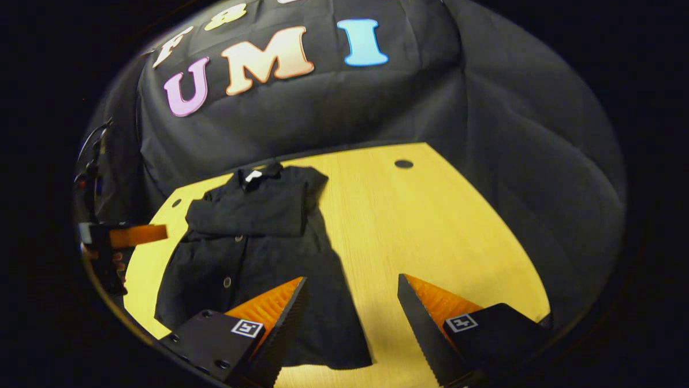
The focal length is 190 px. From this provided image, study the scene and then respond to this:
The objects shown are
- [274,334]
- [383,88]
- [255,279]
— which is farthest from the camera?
[383,88]

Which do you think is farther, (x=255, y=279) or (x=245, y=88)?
(x=245, y=88)

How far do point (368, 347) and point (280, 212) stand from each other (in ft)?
0.976

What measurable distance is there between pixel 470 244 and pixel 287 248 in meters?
0.308

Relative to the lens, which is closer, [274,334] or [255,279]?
[274,334]

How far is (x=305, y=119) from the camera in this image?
0.681 meters

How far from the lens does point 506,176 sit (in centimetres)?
57.4

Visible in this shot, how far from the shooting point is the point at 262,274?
0.817 ft

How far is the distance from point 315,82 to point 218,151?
51.9cm

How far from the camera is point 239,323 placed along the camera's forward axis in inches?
2.36

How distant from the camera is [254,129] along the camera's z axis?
669mm

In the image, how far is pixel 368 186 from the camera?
0.435m

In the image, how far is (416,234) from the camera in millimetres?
294

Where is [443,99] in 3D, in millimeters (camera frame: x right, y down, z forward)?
(430, -491, 665)

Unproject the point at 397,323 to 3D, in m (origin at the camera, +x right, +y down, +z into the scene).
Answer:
(0.065, 0.173, 0.171)

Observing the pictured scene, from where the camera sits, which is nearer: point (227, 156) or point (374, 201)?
point (374, 201)

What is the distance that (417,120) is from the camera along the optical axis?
2.422 ft

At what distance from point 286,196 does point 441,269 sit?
0.317 m

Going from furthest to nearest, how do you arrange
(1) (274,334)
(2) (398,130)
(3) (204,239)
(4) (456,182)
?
(2) (398,130) > (4) (456,182) > (3) (204,239) > (1) (274,334)

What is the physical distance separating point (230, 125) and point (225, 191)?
1.171ft

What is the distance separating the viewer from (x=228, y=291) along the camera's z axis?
0.215 m

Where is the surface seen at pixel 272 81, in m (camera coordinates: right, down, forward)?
(-0.266, -0.489, 0.560)
